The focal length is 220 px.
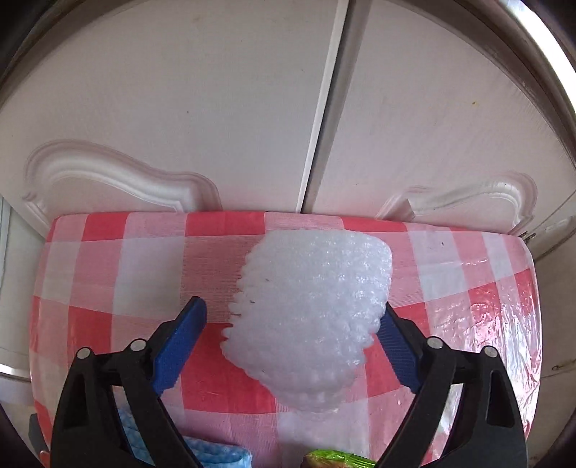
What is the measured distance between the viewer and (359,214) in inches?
6.67

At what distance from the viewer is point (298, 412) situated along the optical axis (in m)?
0.100

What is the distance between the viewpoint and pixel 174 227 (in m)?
0.146

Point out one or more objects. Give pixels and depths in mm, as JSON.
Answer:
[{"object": "checked tablecloth", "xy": [108, 274], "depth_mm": 124}]

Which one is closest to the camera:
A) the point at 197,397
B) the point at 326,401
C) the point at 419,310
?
the point at 326,401

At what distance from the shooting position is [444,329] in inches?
5.05

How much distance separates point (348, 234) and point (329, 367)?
0.194 ft

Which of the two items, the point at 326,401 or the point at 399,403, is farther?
the point at 399,403

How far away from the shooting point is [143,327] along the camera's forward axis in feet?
0.369

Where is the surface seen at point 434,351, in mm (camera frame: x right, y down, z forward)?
(53, 42, 61)

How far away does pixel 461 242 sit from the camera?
166mm

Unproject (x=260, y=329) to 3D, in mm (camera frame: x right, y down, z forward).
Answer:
(-12, 37, 85)

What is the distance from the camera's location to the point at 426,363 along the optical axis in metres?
0.060

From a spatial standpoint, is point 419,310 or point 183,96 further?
point 419,310

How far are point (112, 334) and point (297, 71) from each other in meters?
0.190

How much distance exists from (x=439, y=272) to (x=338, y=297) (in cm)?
12.1

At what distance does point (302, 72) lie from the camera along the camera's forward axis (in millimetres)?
79

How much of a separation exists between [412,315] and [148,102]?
21.1 centimetres
